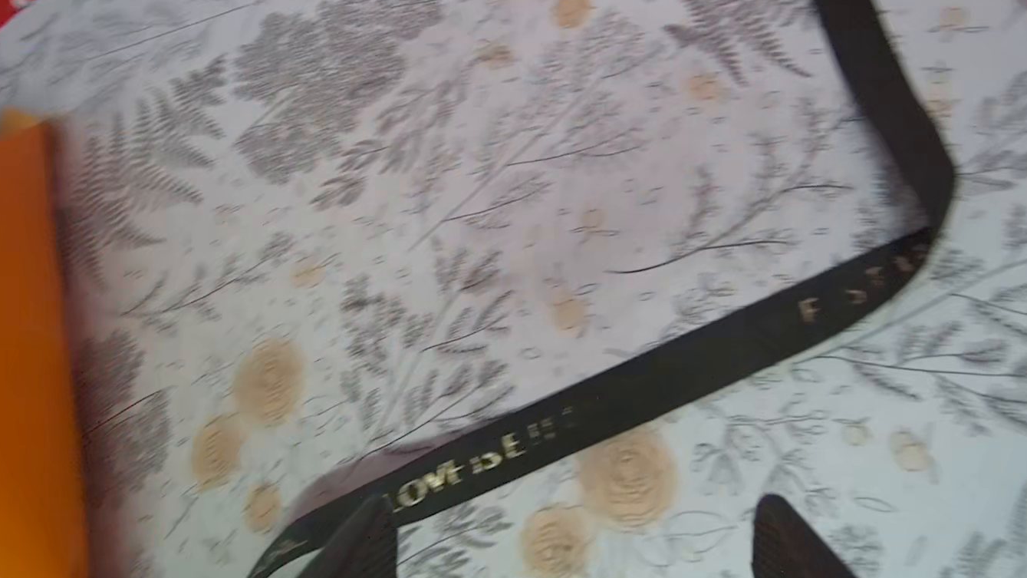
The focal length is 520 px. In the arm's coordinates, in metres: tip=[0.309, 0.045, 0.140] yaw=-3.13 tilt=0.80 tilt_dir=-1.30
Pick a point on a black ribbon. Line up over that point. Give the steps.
Black ribbon: pixel (811, 311)
Going straight down, the gripper lands at: (649, 457)
Gap right in the picture ≈ 0.068 m
Gap up in the picture ≈ 0.053 m
Picture right, in the arm's axes = (cos(yaw), sin(yaw)) = (cos(-3.13), sin(-3.13)) = (-1.000, -0.012)
Picture up, in the arm's axes = (-sin(yaw), cos(yaw)) = (0.012, -1.000)
Move = gap right × picture right + gap up × picture up = 0.068 × (-1.000, -0.012) + 0.053 × (0.012, -1.000) = (-0.067, -0.054) m
Goal = tip + move = (0.309, 0.045) + (-0.067, -0.054) = (0.242, -0.009) m
Distance to move = √((-0.067)² + (-0.054)²) = 0.086 m
Lined up before moving (within 0.02 m)? 0.086 ≥ 0.02, so no
